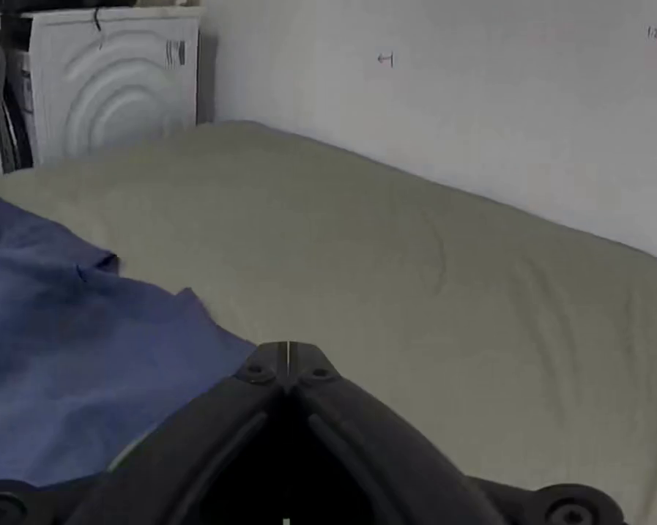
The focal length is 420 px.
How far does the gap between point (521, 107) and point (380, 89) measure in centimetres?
37.1

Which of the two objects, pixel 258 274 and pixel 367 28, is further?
pixel 367 28

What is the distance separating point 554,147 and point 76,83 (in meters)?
1.171

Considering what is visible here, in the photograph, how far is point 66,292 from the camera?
0.461 meters

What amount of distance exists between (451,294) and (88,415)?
478 millimetres

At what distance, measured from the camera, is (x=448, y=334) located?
0.515 m

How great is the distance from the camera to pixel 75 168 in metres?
0.754

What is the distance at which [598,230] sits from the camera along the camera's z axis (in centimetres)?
87.2

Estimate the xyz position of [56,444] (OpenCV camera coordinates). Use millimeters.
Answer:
(-232, 178, 304)

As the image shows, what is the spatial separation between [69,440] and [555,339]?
57.1 cm

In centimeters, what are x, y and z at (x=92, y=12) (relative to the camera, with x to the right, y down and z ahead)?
(-58.2, -58.7, 77.4)

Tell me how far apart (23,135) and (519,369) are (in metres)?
1.138

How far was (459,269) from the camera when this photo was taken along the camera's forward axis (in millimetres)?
651

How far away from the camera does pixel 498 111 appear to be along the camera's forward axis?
0.885m

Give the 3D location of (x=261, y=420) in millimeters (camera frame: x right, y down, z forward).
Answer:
(-13, 33, 83)

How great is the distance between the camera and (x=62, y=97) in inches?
32.26

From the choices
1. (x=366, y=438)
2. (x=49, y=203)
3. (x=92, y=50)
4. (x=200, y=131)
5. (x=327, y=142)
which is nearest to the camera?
(x=366, y=438)

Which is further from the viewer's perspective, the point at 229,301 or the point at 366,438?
the point at 229,301

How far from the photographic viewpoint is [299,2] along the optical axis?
1019 millimetres

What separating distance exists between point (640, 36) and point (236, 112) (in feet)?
3.964

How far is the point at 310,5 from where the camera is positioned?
1.005 meters

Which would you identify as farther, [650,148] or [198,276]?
[650,148]

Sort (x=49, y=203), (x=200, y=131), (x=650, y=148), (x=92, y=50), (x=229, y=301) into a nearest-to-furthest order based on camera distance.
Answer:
(x=229, y=301) → (x=49, y=203) → (x=650, y=148) → (x=92, y=50) → (x=200, y=131)
